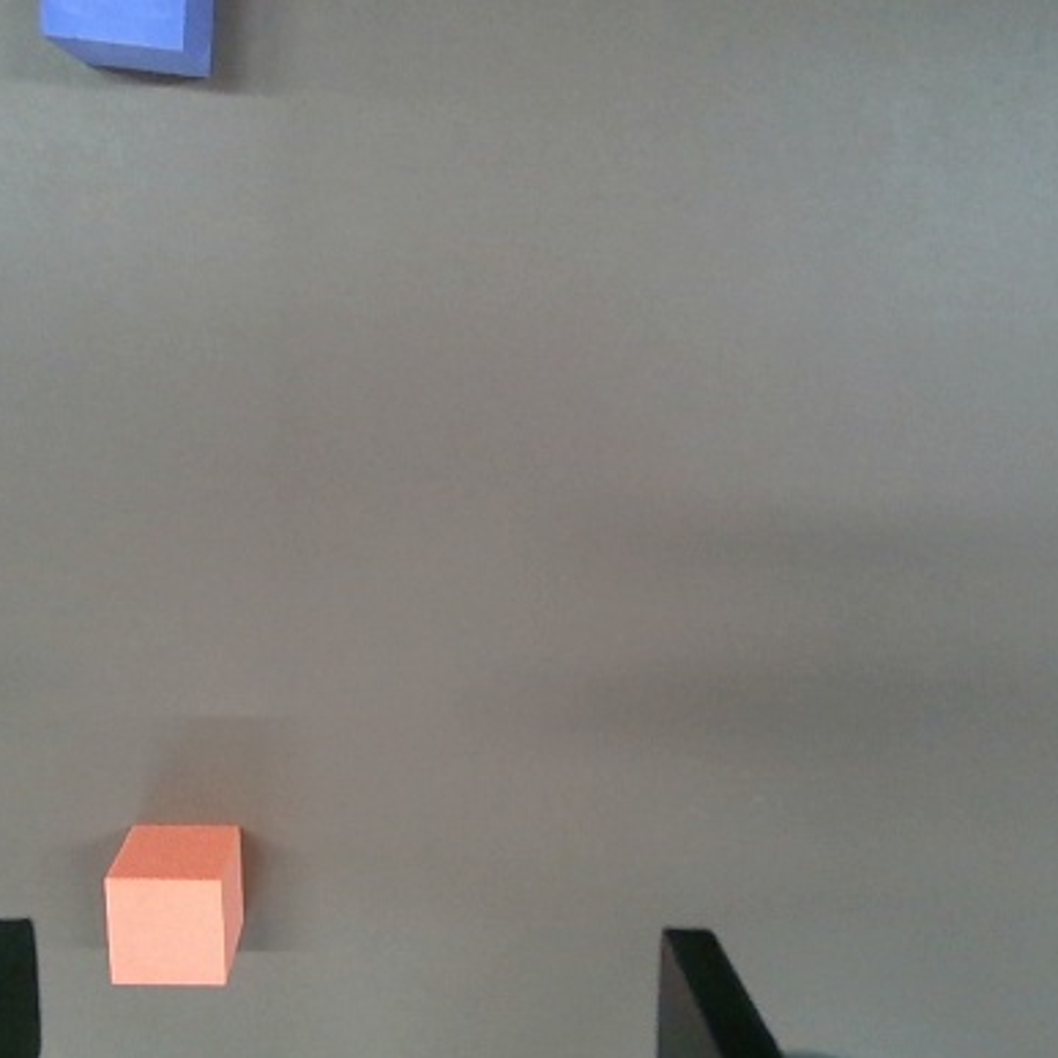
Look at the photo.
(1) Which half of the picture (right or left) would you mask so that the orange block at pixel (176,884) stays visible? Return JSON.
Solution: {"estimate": "right"}
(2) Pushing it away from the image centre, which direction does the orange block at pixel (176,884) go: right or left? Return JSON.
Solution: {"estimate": "left"}
